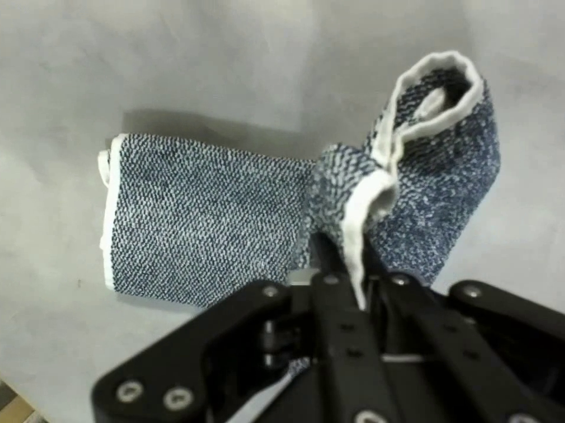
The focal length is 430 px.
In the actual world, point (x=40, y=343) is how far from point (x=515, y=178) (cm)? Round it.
43 cm.

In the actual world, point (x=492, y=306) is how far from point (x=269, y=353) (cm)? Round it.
6 cm.

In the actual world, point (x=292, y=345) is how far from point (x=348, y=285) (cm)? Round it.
2 cm.

